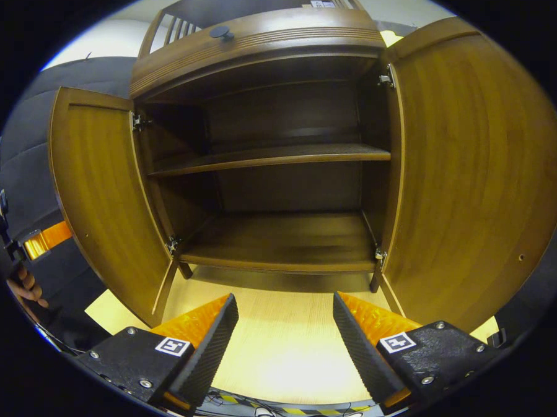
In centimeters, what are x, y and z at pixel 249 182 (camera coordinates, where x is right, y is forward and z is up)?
(-10.8, 72.3, 11.0)

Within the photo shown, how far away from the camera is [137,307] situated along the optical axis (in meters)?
0.305

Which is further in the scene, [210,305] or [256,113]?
[256,113]

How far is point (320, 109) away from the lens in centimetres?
55.4

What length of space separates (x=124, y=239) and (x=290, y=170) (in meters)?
0.555

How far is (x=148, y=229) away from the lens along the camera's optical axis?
1.354 feet

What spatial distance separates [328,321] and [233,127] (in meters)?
0.725

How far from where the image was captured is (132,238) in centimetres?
35.4

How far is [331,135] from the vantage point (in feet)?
1.915

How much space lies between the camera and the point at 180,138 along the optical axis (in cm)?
52.6

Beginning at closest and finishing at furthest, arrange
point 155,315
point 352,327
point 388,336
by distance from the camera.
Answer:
point 388,336, point 352,327, point 155,315

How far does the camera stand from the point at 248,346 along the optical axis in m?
0.357

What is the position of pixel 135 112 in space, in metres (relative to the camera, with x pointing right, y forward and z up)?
(-0.349, 0.334, 0.264)

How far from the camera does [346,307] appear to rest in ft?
0.370

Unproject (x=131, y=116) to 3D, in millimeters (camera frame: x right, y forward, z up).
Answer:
(-350, 325, 248)

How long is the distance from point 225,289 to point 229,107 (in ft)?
2.224

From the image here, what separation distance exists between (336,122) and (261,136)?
25.1 centimetres

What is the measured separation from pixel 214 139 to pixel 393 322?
739 mm

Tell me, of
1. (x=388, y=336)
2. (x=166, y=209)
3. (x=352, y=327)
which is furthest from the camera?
(x=166, y=209)

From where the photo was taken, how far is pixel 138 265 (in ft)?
1.164

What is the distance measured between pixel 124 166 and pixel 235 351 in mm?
545

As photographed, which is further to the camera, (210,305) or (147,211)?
(147,211)

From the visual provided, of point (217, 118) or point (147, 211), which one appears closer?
point (147, 211)
